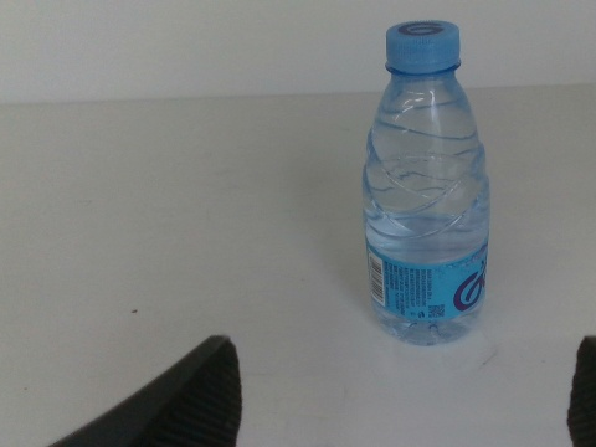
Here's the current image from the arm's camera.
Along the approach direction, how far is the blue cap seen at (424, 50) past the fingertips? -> 13.5 cm.
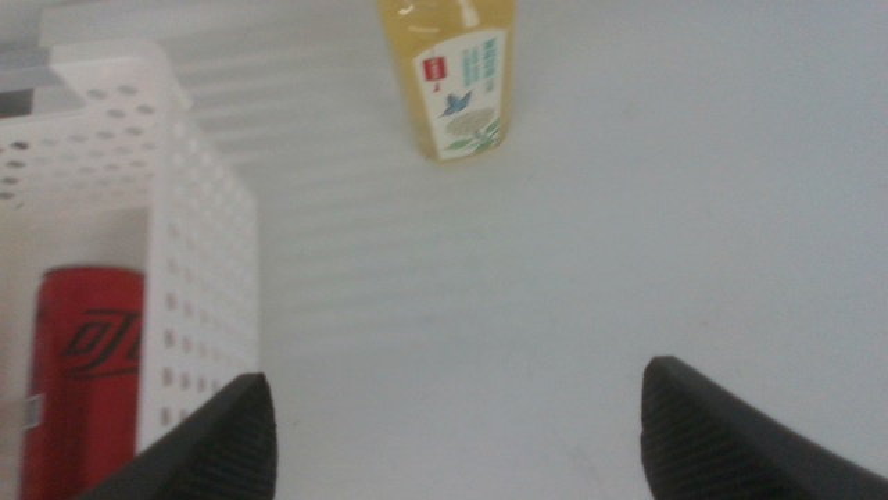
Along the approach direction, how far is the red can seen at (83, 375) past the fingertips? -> 15.3 cm.
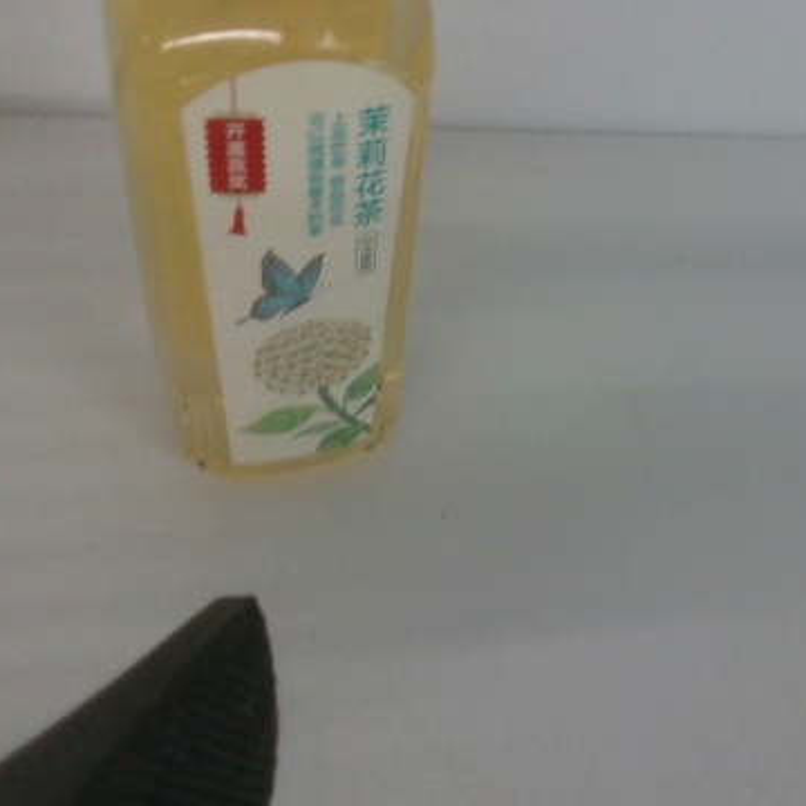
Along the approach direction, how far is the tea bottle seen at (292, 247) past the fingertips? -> 12.3 cm.
